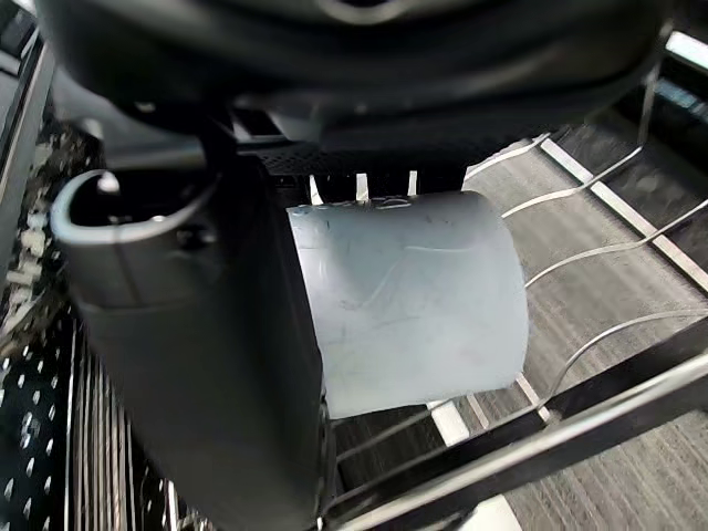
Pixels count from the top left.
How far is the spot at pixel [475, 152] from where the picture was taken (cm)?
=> 7.4 cm
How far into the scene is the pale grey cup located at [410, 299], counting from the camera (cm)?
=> 8.7 cm
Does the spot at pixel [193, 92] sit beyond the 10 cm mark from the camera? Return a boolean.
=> False
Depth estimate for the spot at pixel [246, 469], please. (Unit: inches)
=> 2.4 in
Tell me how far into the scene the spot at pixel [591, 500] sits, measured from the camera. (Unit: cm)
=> 47.0 cm
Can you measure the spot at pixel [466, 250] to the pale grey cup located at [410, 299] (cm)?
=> 2.0 cm
